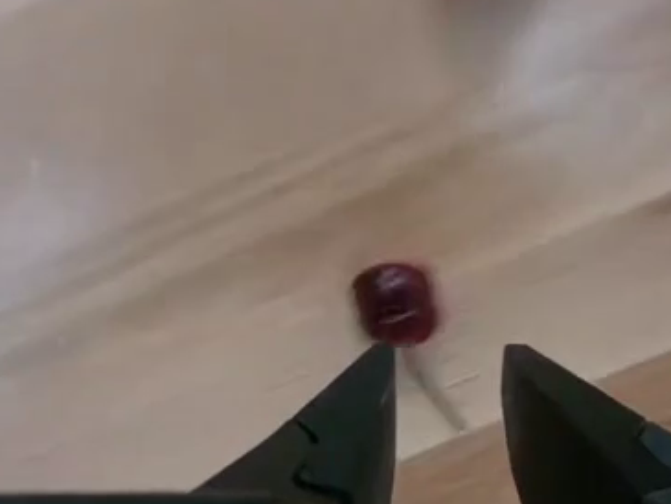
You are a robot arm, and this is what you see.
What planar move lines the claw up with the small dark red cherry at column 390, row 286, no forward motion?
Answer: left by 13 mm, up by 5 mm
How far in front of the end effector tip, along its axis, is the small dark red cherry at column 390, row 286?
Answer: 32 mm
